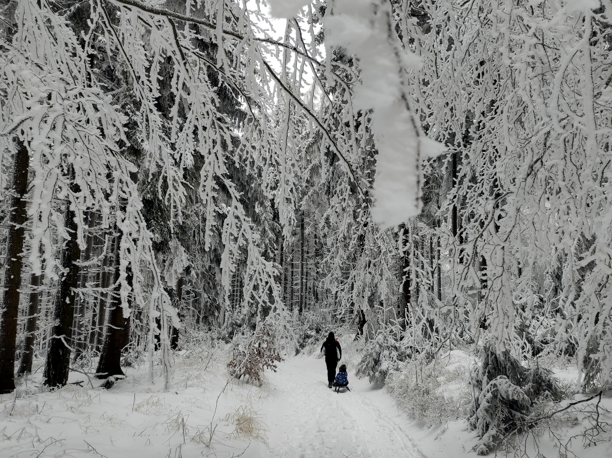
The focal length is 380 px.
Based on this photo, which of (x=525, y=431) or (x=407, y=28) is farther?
(x=525, y=431)

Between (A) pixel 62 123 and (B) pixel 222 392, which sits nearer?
(A) pixel 62 123

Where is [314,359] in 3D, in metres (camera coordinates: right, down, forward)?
(0.43, 6.10, 17.65)

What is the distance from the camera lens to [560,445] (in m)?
3.61

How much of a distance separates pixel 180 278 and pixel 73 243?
718 cm

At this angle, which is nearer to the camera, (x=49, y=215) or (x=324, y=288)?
(x=49, y=215)

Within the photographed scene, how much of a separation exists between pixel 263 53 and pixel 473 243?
1588 mm

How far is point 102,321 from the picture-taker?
580 inches

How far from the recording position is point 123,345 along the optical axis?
8.98 m

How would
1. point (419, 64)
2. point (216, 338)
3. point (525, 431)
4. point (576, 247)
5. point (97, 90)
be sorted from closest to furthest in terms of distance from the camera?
1. point (419, 64)
2. point (97, 90)
3. point (576, 247)
4. point (525, 431)
5. point (216, 338)

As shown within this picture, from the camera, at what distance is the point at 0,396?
20.3 ft

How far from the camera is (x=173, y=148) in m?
6.82

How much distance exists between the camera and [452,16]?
1578 millimetres

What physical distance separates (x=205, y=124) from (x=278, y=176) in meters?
0.61

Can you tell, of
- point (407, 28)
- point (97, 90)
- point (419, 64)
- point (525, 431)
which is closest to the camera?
point (419, 64)

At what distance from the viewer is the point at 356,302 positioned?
3.13 metres

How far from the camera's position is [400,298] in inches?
434

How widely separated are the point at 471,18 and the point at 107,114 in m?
2.38

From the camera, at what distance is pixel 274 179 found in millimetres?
2899

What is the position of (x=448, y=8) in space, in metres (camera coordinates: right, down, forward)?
(0.57, -0.88, 1.51)

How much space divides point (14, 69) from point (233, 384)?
7.63 metres

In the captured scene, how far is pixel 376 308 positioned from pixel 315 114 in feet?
12.0

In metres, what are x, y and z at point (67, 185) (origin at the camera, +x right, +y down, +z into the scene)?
(-1.14, -0.21, 1.87)
